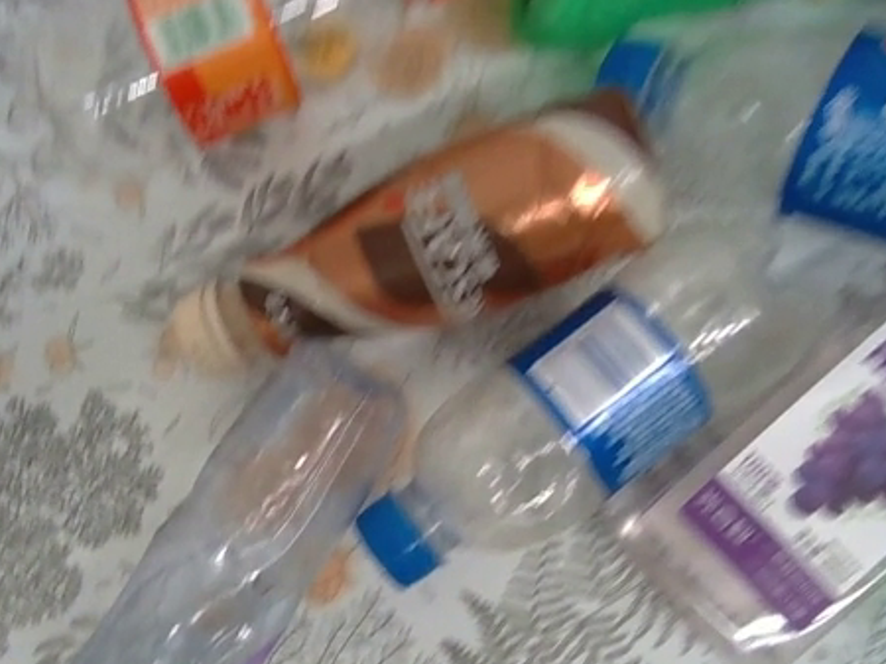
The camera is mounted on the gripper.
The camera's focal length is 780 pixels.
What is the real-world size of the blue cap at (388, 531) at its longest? 3 cm
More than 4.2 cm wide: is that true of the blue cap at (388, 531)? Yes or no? no
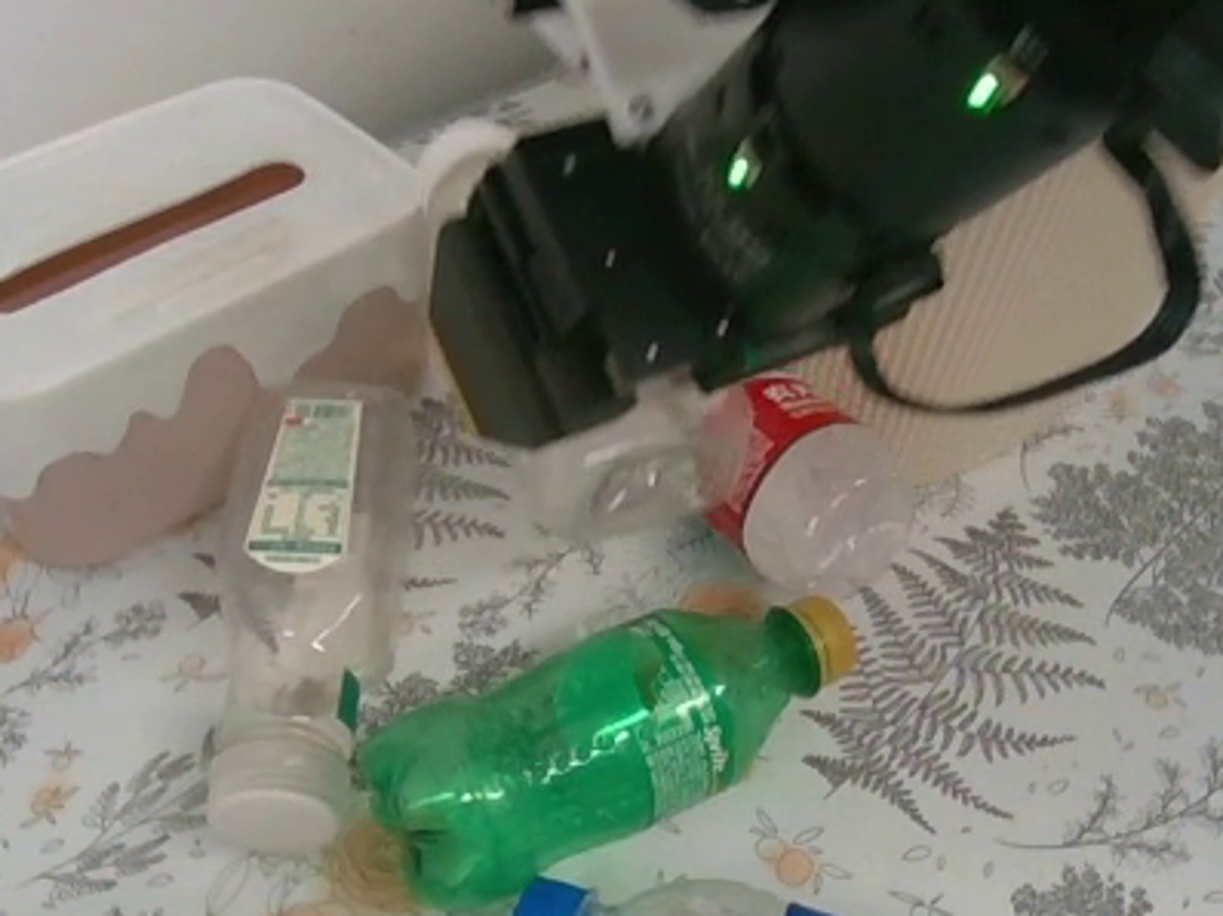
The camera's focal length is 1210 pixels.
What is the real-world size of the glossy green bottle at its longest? 16 cm
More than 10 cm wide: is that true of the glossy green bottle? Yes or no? no
